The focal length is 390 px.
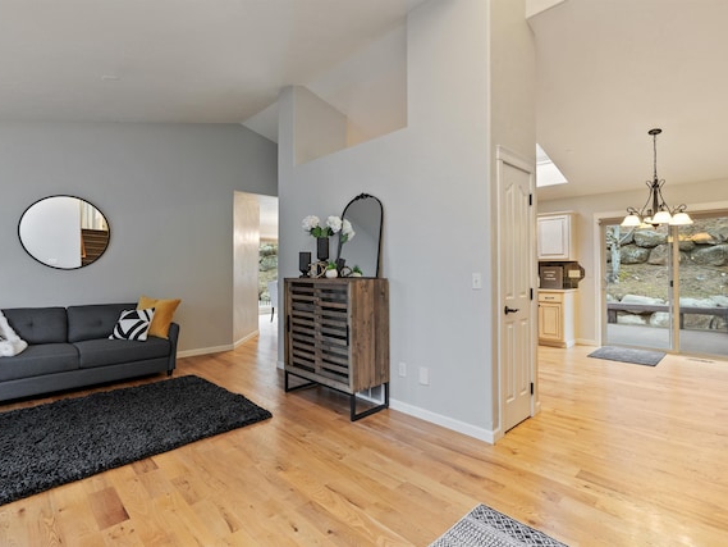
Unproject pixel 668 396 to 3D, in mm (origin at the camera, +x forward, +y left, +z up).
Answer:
(3715, -2815, -1140)

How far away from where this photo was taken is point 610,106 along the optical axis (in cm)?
391

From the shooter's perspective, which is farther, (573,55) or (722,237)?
(722,237)

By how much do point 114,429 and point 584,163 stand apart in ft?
19.0

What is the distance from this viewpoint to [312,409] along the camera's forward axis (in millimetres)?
3266

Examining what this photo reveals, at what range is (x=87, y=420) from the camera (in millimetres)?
2915

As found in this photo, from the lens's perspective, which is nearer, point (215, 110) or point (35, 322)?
point (35, 322)

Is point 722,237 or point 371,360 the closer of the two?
point 371,360

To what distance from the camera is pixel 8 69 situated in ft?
10.0

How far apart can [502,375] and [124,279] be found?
4.48m

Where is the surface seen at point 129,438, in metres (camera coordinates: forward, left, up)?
(2.60, 1.61, -1.13)

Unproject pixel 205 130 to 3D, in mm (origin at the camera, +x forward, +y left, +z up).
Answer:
(5316, 2212, 1989)

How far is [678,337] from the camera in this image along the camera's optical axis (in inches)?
219

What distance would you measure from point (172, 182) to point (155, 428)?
3.44 metres

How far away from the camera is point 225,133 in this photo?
549 cm

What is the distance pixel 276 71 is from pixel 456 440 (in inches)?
149

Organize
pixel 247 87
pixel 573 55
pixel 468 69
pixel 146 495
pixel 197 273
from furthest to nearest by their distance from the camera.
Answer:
1. pixel 197 273
2. pixel 247 87
3. pixel 573 55
4. pixel 468 69
5. pixel 146 495

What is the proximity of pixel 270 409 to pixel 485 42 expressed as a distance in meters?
3.21

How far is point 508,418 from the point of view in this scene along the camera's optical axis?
2848mm

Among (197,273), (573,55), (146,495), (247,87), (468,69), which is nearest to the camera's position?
(146,495)

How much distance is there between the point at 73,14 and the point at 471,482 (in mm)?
3856

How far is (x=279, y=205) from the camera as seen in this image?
4670 millimetres

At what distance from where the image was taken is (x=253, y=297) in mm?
6617
